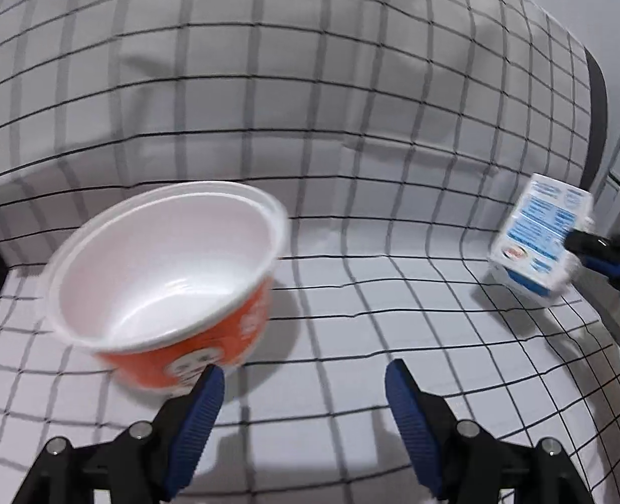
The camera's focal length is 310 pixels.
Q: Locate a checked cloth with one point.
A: <356, 336>
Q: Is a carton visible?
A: Yes
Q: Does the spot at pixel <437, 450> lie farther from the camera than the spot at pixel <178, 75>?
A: No
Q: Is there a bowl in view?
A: Yes
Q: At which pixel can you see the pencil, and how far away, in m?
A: Not in this picture
